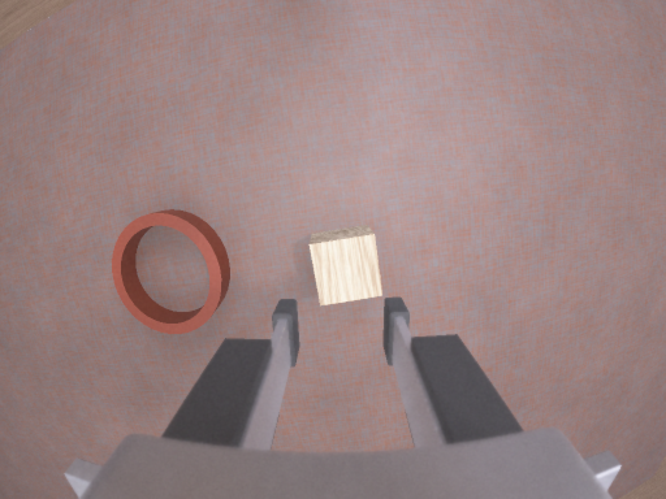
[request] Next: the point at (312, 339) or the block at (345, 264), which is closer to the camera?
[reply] block at (345, 264)
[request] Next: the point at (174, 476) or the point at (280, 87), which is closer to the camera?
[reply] point at (174, 476)
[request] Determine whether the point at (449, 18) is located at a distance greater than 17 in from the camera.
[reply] no
